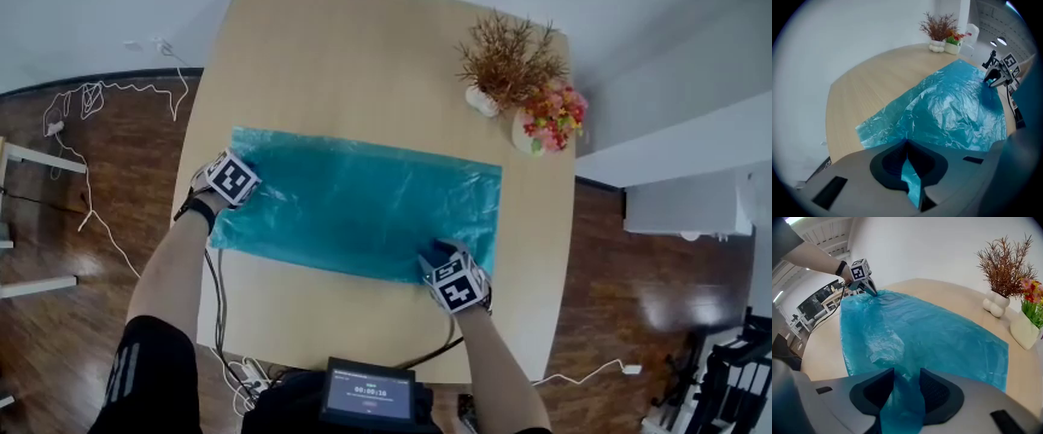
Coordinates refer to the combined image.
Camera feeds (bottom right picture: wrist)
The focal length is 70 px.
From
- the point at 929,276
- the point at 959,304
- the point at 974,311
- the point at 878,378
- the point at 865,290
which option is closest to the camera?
the point at 878,378

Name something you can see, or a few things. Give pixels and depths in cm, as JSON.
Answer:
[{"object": "bag", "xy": [937, 332], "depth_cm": 13.8}]

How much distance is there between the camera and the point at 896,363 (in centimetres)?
11.2

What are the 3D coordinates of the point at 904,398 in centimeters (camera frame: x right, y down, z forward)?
(-0.5, 10.7, 8.1)

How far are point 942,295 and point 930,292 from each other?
62mm

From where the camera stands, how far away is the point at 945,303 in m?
0.261

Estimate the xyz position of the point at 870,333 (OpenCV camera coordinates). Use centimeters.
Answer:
(-7.9, 1.7, 14.9)

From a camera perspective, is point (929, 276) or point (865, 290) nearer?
point (865, 290)

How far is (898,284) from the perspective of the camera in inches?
22.54

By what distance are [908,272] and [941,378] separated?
109.2 centimetres

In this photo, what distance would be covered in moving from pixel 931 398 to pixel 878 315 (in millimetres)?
199

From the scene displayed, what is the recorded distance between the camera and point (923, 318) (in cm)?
16.2

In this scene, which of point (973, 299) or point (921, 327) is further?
point (973, 299)

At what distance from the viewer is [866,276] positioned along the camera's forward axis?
0.275m

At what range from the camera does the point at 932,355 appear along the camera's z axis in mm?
115

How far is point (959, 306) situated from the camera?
0.779ft

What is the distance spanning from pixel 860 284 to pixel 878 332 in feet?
1.022

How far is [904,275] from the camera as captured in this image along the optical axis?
36.86 inches
